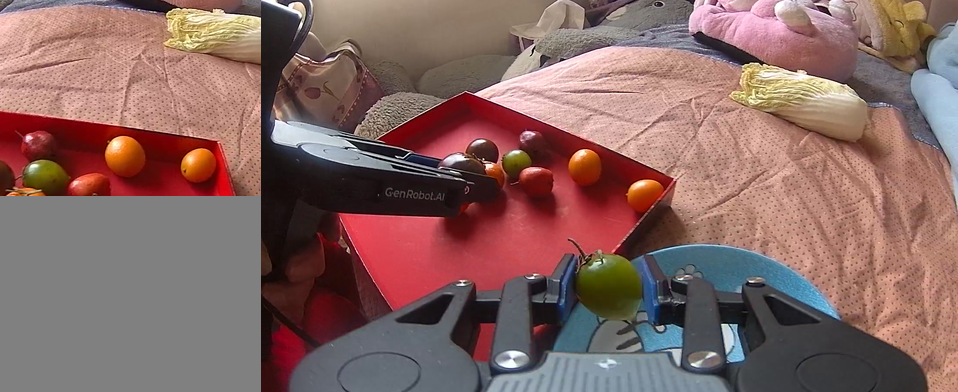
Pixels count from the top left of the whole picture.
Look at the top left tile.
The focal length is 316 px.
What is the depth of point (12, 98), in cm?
35.5
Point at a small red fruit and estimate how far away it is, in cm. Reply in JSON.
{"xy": [89, 186], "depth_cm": 23.6}
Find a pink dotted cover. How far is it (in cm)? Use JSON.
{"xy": [87, 74], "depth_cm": 40.0}
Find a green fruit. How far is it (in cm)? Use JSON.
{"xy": [45, 176], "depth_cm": 24.5}
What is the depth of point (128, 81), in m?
0.395
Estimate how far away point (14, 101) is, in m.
0.352
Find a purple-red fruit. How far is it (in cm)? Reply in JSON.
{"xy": [39, 146], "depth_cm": 26.5}
